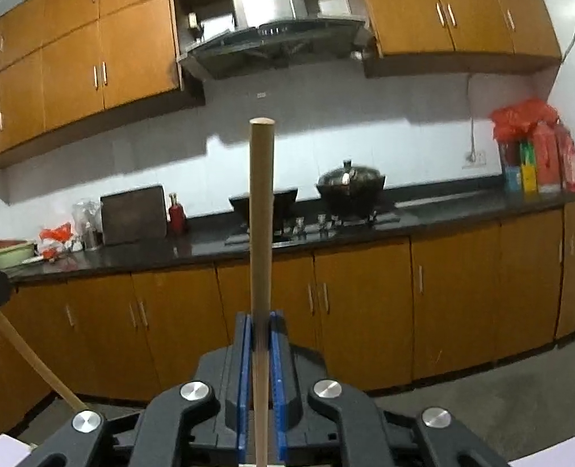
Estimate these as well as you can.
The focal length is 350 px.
closer one (pixel (316,374), pixel (357,324)) - pixel (316,374)
straight-line distance pixel (167,185) to pixel (284,265) - 3.2 ft
camera range to pixel (433,297) - 4.4 ft
camera-to-pixel (20,331) distance - 4.8 ft
distance from pixel (20,331) to pixel (316,374) - 6.8 ft
pixel (284,265) distance from viewpoint - 4.4 ft
lens-to-pixel (321,252) distance - 4.4 ft
